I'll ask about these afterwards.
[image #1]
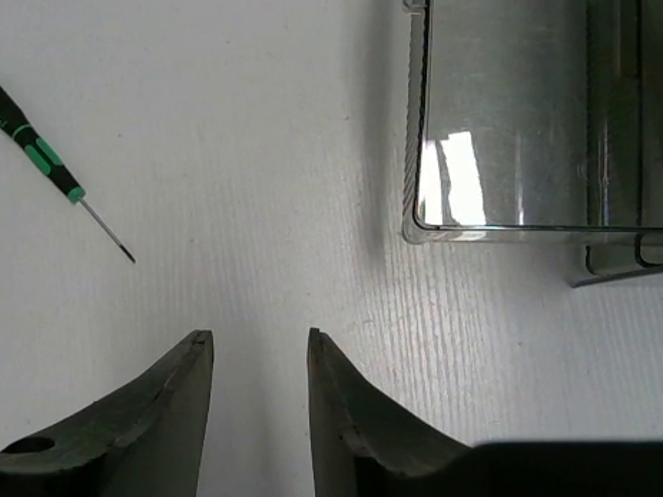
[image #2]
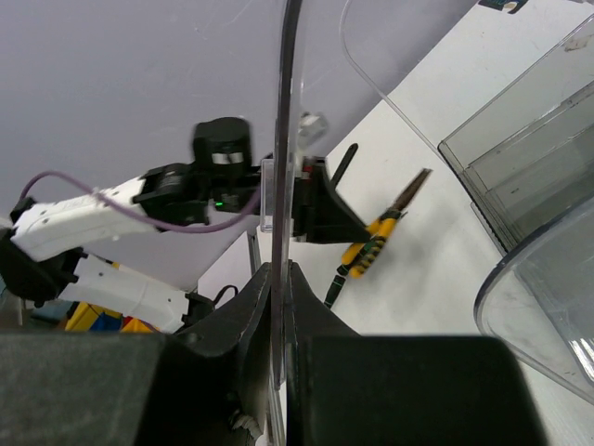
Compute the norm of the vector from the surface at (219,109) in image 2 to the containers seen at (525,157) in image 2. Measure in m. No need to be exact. 0.60 m.
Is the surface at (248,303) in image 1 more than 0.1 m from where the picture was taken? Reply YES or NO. YES.
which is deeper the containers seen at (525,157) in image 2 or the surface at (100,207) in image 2 The surface at (100,207) in image 2.
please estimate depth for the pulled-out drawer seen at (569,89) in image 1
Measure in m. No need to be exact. 0.32 m.
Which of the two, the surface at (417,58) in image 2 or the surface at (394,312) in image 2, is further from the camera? The surface at (417,58) in image 2.
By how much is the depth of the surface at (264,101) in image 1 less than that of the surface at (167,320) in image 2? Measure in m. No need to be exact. 0.30 m.
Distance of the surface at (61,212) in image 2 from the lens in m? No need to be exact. 0.46 m.
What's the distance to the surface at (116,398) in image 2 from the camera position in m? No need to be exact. 0.03 m.
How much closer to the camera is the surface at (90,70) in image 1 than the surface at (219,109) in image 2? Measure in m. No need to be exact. 0.43 m.
